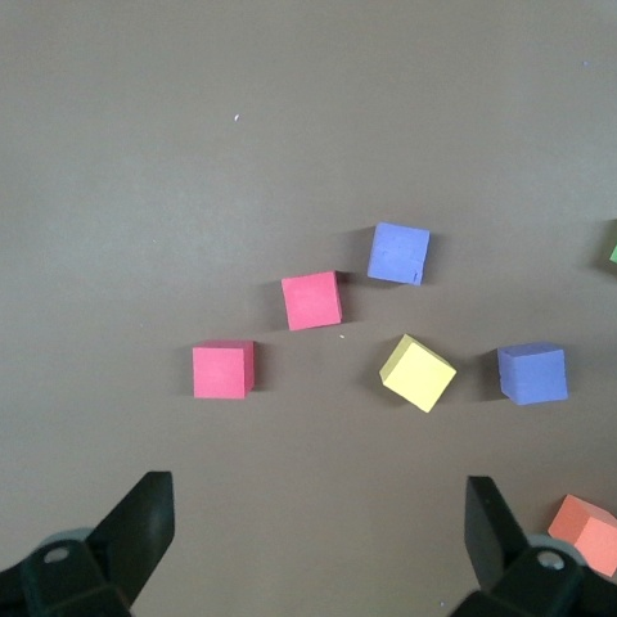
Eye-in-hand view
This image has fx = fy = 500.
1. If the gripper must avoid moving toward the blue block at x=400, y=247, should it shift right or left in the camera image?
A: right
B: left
B
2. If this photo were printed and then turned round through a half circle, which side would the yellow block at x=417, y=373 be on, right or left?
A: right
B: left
B
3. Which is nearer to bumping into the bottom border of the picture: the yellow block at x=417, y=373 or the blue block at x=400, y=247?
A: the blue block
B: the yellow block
B
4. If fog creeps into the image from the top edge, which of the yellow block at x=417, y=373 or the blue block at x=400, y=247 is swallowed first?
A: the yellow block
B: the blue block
B
